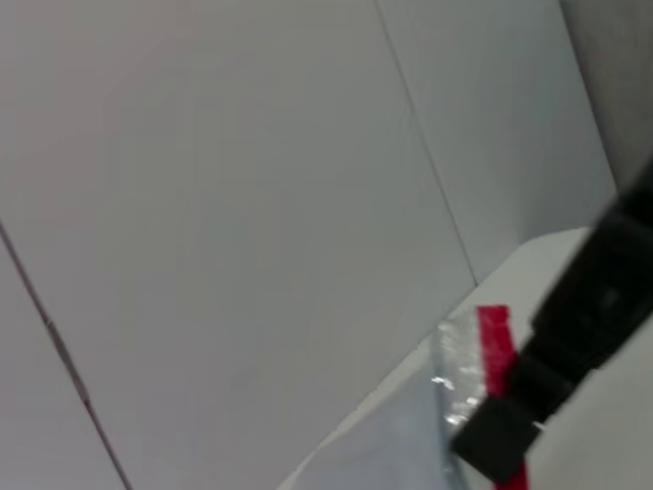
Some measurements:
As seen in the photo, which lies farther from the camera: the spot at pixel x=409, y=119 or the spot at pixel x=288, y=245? The spot at pixel x=409, y=119.
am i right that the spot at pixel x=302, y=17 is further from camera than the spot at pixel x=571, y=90 No.
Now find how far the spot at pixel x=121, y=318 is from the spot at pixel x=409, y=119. Around 27.1 centimeters.
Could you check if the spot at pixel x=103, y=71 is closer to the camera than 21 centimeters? No.
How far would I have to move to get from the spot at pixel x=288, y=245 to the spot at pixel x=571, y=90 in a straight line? Around 36.8 centimeters.
